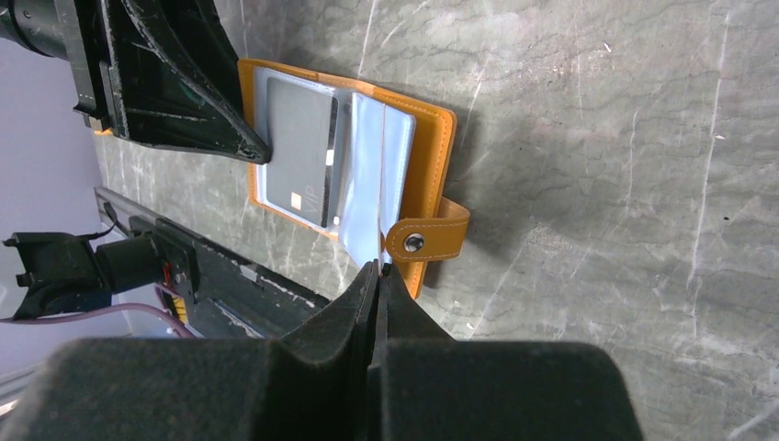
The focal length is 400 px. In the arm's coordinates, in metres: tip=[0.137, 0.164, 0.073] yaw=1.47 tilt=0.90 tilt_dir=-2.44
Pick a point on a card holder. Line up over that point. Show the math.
Card holder: at (431, 225)
Spot straight below the gripper: (430, 247)
Offset right in the image ≈ -0.001 m
Offset up in the image ≈ 0.009 m
Image right, in the arm's axes = (cos(yaw), sin(yaw)) = (cos(1.47), sin(1.47)) = (0.101, 0.995)
Image up, in the arm's axes = (-sin(yaw), cos(yaw)) = (-0.995, 0.101)
Move = offset right · image right + offset up · image up = -0.001 · (0.101, 0.995) + 0.009 · (-0.995, 0.101) = (-0.009, 0.000) m
New position = tip + move = (0.137, 0.164) + (-0.009, 0.000) = (0.128, 0.164) m
Distance to move = √((-0.009)² + 0.000²) = 0.009 m
Lined up to begin with (within 0.02 m)? 0.009 < 0.02, so yes
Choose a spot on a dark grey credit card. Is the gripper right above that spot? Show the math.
Dark grey credit card: at (301, 109)
Spot straight below the gripper: (430, 247)
Offset right in the image ≈ -0.107 m
Offset up in the image ≈ 0.055 m
Image right, in the arm's axes = (cos(yaw), sin(yaw)) = (cos(1.47), sin(1.47)) = (0.101, 0.995)
Image up, in the arm's axes = (-sin(yaw), cos(yaw)) = (-0.995, 0.101)
Move = offset right · image right + offset up · image up = -0.107 · (0.101, 0.995) + 0.055 · (-0.995, 0.101) = (-0.066, -0.101) m
New position = tip + move = (0.137, 0.164) + (-0.066, -0.101) = (0.071, 0.063) m
Distance to move = √((-0.066)² + (-0.101)²) = 0.121 m
Lined up (within 0.02 m)? 0.121 ≥ 0.02, so no
